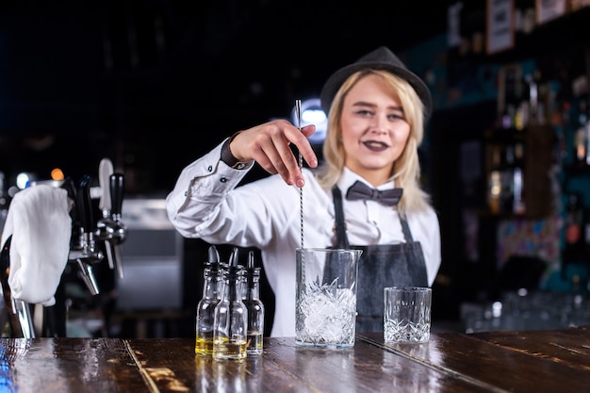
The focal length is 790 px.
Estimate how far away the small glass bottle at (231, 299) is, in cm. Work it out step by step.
Edges: (234, 247), (230, 359)
Actual span ≈ 21.1 cm
Apparent span = √((234 − 230)² + (359 − 247)²) = 112 px
Depth = focal length × actual span ÷ apparent span = 790 × 21.1 ÷ 112 = 148.8 cm
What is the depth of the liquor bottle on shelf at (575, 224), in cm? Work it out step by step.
Edges: (575, 193), (573, 248)
Actual span ≈ 33.4 cm
Apparent span = √((575 − 573)² + (248 − 193)²) = 55 px
Depth = focal length × actual span ÷ apparent span = 790 × 33.4 ÷ 55 = 479.7 cm
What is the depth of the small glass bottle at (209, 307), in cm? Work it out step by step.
Edges: (214, 245), (200, 354)
Actual span ≈ 21.1 cm
Apparent span = √((214 − 200)² + (354 − 245)²) = 110 px
Depth = focal length × actual span ÷ apparent span = 790 × 21.1 ÷ 110 = 151.5 cm
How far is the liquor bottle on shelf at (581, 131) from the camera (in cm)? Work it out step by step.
Edges: (581, 98), (581, 163)
Actual span ≈ 38.2 cm
Apparent span = 163 − 98 = 65 px
Depth = focal length × actual span ÷ apparent span = 790 × 38.2 ÷ 65 = 464.3 cm
